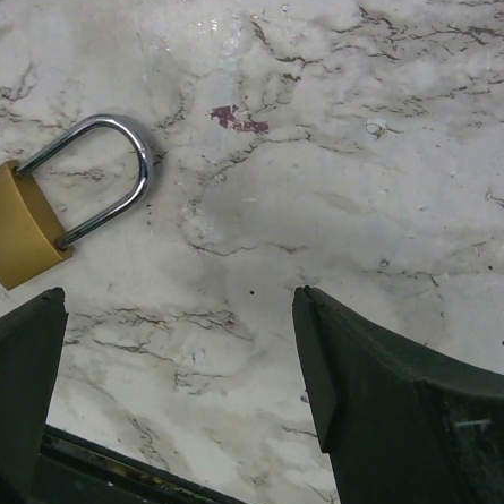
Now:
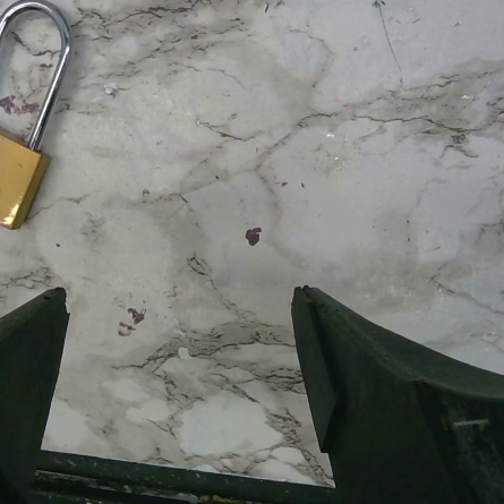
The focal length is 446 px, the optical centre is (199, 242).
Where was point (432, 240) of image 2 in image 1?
out of view
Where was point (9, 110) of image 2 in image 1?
[226, 123]
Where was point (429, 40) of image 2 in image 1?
out of view
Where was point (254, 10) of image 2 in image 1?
out of view
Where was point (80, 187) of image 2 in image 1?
[299, 236]
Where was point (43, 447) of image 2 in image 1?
[181, 476]
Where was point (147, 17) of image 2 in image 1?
[462, 40]
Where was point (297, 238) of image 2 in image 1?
out of view
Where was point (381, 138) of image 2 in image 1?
out of view
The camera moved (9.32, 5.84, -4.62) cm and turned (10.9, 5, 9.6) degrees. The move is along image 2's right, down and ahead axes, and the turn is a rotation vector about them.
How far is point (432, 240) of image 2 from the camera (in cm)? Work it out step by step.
In image 1: out of view, so can't triangulate
Depth by eye ≈ 21.1 cm
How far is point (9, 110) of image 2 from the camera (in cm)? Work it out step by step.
In image 1: (226, 123)
Lens distortion: small
Without the rotation = (226, 123) rotated by (-10.9, -5, -9.6) degrees = (174, 211)
Disparity in x = 174 - 9 = 165 px
Pixels from centre = 174 - 199 = -25 px
Depth = (focal length × move right - pixels from centre × move ahead) / disparity = (446 × 9.32 - (-25) × (-4.62)) / 165 = (4156.72 - 115.5) / 165 = 4041.22 / 165 = 24.5 cm
